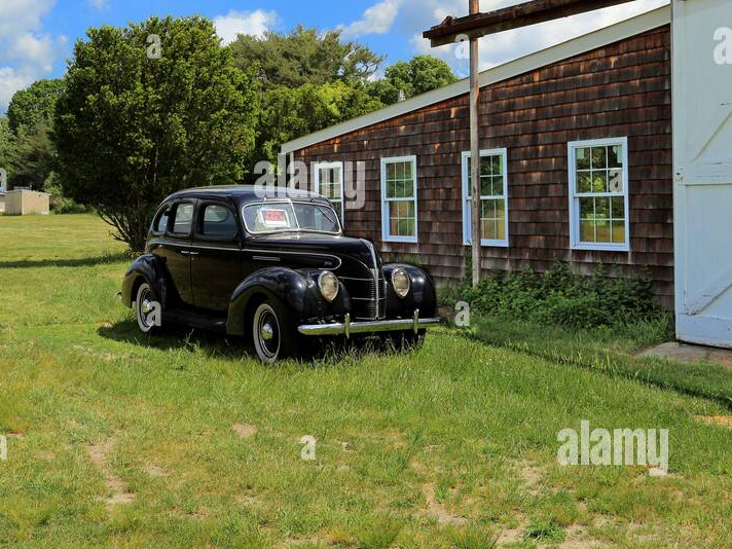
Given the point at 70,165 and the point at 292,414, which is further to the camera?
the point at 70,165

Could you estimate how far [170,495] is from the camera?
504cm

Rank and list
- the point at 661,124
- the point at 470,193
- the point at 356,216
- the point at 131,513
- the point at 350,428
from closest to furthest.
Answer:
1. the point at 131,513
2. the point at 350,428
3. the point at 661,124
4. the point at 470,193
5. the point at 356,216

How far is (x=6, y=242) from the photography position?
3535 cm

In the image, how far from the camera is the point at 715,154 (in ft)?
33.7

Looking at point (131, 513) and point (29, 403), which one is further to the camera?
point (29, 403)

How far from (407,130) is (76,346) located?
8.20 meters

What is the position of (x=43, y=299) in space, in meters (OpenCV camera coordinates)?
(-5.90, 0.46, 15.07)

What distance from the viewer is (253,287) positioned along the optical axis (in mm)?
8998

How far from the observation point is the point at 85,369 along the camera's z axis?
868 centimetres

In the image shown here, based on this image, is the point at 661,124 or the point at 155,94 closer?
the point at 661,124

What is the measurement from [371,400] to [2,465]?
3.03 metres

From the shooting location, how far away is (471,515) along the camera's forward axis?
16.0 ft

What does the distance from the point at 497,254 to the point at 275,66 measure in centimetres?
4696

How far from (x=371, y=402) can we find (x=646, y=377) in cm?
288

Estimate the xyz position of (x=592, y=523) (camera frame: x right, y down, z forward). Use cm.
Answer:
(123, 136, 479)

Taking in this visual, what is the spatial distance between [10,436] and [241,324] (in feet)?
10.5

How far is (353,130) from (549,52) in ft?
17.7

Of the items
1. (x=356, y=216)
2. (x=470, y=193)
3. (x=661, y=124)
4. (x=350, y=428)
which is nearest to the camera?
(x=350, y=428)

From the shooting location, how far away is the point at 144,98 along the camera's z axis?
76.1ft

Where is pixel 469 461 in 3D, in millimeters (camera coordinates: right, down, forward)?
(682, 1241, 5761)

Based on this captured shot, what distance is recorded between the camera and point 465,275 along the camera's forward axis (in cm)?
1492

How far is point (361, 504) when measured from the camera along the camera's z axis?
4948 mm
